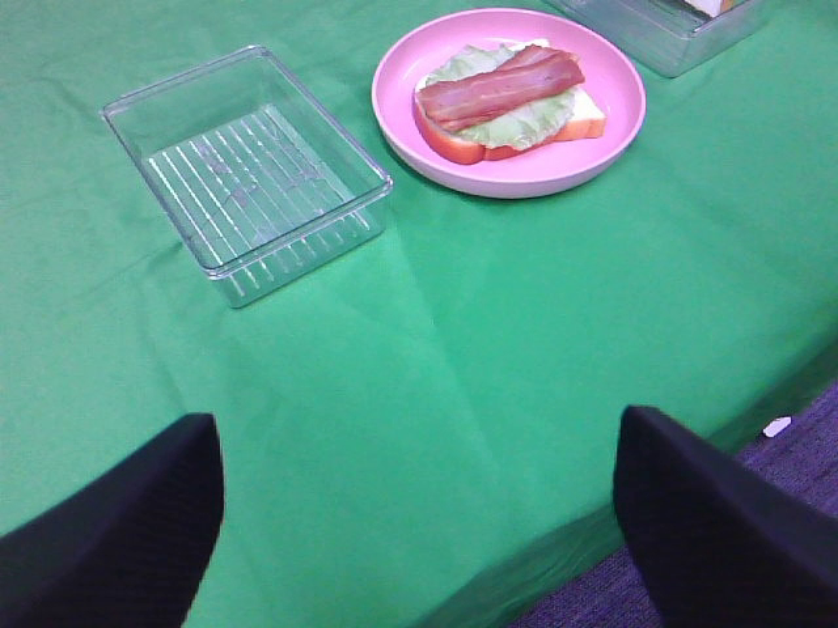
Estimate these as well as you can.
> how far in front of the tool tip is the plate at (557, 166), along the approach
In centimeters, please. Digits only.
39
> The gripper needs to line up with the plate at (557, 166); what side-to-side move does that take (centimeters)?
11 right
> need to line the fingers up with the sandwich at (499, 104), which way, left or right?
right
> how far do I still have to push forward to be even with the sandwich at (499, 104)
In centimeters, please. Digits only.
41
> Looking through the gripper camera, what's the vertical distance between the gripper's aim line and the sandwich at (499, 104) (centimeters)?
3 up
